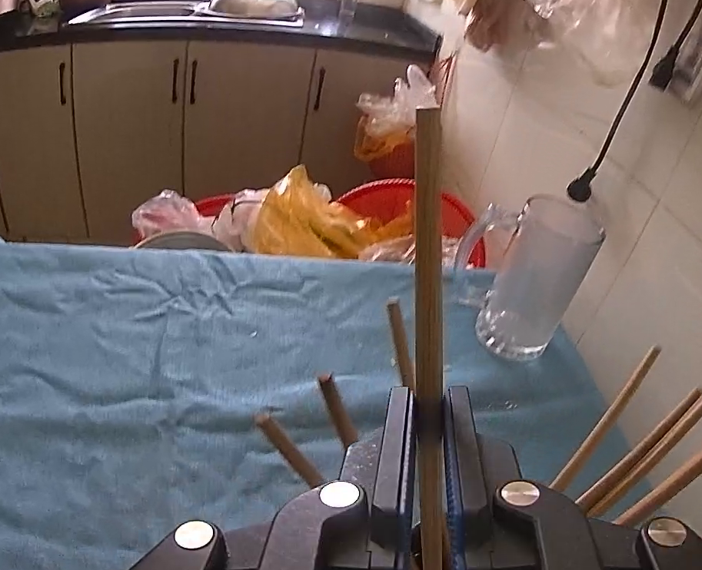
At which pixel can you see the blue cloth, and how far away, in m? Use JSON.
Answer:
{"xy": [127, 382], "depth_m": 0.358}

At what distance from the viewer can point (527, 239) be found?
1.281ft

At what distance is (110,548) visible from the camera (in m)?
0.252

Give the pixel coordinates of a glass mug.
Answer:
(538, 275)

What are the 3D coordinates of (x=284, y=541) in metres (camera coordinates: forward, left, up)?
(0.068, 0.012, -0.041)

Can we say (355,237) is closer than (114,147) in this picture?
Yes

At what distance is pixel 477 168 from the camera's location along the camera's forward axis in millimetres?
970

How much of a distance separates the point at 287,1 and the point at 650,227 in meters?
1.259

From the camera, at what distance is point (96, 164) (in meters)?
1.315

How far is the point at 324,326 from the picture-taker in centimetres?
44.7

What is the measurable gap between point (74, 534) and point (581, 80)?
0.816 m

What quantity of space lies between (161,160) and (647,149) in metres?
1.307

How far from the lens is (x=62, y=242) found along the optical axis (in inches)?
57.82

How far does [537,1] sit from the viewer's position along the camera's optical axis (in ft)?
1.643

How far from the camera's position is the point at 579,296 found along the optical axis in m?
0.636

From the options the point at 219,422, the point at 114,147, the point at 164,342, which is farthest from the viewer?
the point at 114,147

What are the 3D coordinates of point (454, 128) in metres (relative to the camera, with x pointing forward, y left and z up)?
(1.098, -0.245, 0.386)

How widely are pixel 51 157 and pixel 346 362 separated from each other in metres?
1.377
